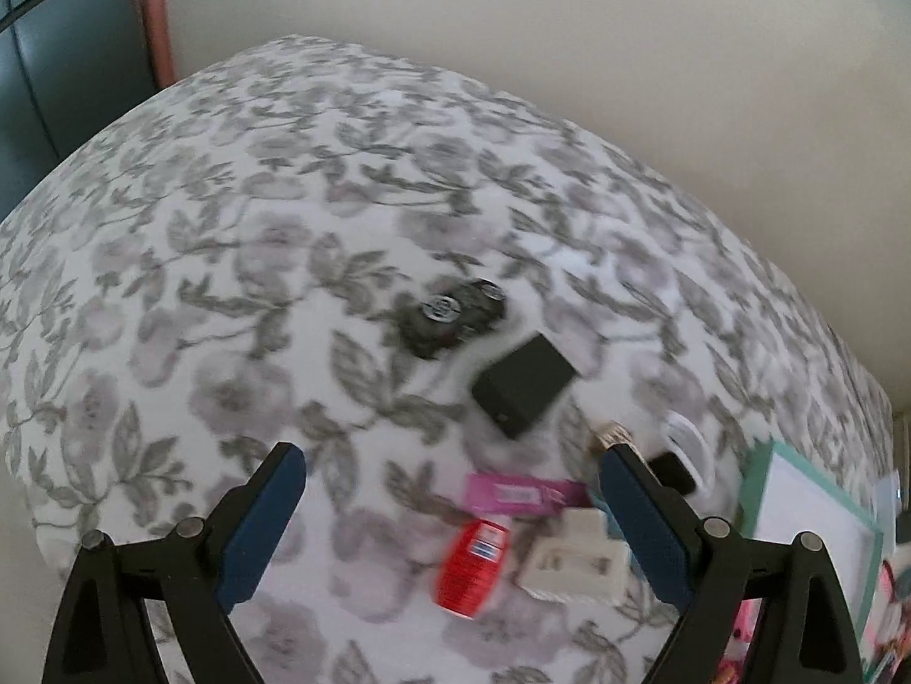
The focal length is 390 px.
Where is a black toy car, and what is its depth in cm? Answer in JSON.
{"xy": [446, 319], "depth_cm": 22.5}
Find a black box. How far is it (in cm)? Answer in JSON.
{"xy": [522, 384], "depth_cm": 20.9}
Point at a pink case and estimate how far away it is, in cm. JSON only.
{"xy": [502, 495], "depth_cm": 17.4}
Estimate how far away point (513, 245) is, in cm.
28.6
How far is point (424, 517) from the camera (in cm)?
19.3
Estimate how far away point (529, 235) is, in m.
0.287
